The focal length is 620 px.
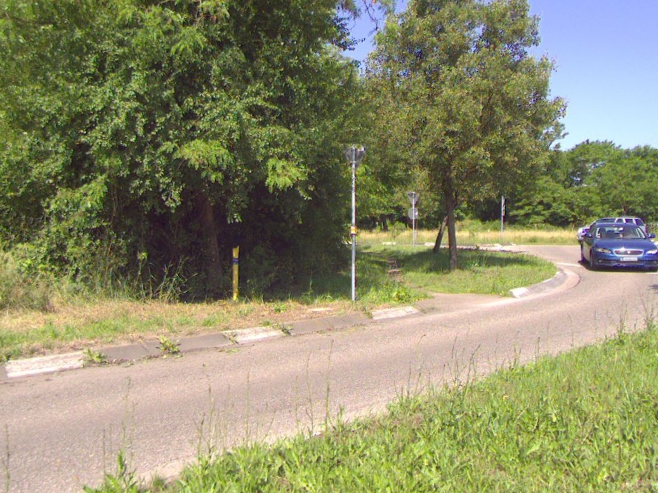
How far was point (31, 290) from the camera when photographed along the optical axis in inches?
366

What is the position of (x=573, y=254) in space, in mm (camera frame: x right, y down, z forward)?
(9068, 248, 24959)

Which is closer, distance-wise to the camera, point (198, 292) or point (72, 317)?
point (72, 317)

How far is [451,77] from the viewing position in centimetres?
1834

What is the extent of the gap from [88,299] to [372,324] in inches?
190

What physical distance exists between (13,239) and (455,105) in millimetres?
11378

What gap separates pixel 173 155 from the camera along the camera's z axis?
412 inches

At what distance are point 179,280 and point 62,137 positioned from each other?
4.44 metres

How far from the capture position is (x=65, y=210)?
452 inches

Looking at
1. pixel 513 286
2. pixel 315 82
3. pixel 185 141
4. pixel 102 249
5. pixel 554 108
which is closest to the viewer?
pixel 185 141

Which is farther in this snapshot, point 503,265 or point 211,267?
point 503,265

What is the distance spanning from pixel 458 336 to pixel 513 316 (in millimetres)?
2278

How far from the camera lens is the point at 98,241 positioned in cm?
1075

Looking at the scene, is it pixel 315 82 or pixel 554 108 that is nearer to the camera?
pixel 315 82

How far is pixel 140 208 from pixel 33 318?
3.46 meters

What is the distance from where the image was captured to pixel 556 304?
11.9 m

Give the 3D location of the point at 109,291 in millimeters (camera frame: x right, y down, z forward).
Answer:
(-3872, 772, 10655)

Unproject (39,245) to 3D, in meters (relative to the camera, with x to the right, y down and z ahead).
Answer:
(-5.39, 0.00, 11.03)

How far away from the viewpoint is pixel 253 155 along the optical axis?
32.4 ft

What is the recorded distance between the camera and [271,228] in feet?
51.8

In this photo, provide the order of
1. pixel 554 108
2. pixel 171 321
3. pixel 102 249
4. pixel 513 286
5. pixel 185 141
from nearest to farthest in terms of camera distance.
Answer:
pixel 171 321 < pixel 185 141 < pixel 102 249 < pixel 513 286 < pixel 554 108

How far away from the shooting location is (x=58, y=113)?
9.42m

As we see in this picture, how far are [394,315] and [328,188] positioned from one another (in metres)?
4.01
